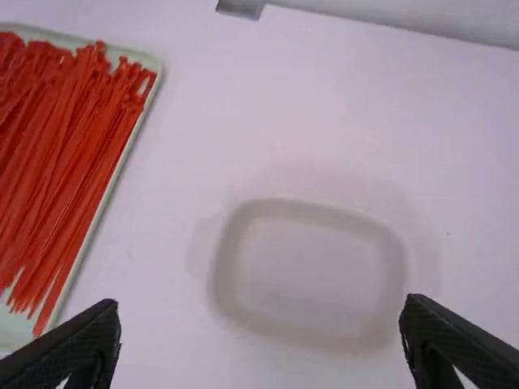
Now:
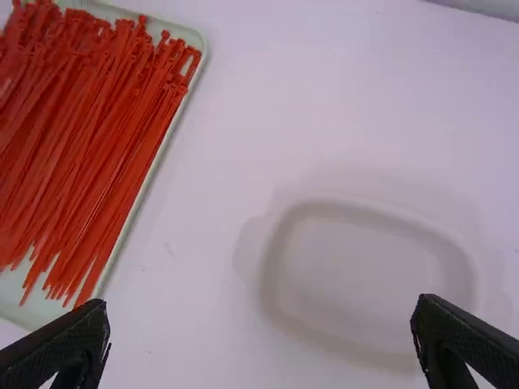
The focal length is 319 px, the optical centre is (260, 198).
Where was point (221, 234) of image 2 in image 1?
[179, 239]
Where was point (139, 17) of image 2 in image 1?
[97, 43]
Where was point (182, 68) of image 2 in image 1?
[139, 89]
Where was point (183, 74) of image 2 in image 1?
[140, 95]
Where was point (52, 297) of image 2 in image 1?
[16, 310]
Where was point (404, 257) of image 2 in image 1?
[348, 248]
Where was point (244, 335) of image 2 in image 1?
[202, 333]
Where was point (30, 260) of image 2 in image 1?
out of view
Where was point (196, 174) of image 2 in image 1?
[154, 185]
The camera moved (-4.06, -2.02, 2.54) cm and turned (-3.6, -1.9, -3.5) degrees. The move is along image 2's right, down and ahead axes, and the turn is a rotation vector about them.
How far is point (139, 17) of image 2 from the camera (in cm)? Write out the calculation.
Same point in image 1: (97, 43)
Lens distortion: small
Without the rotation = (97, 43) rotated by (3.6, 1.9, 3.5) degrees = (115, 10)
Parallax in x = 115 - 139 = -24 px
Pixels from centre = 115 - 260 = -145 px
Depth = (focal length × move right - pixels from centre × move ahead) / parallax = (319 × (-4.06) - (-145) × 2.54) / (-24) = (-1295.14 - (-368.3)) / (-24) = -926.84 / (-24) = 38.6 cm
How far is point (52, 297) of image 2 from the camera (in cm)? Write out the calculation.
Same point in image 1: (16, 310)
Lens distortion: small
Without the rotation = (16, 310) rotated by (3.6, 1.9, 3.5) degrees = (31, 272)
Parallax in y = 272 - 297 = -25 px
Pixels from centre = 272 - 198 = 74 px
Depth = (focal length × move down - pixels from centre × move ahead) / parallax = (319 × (-2.02) - 74 × 2.54) / (-25) = (-644.38 - 187.96) / (-25) = -832.34 / (-25) = 33.3 cm
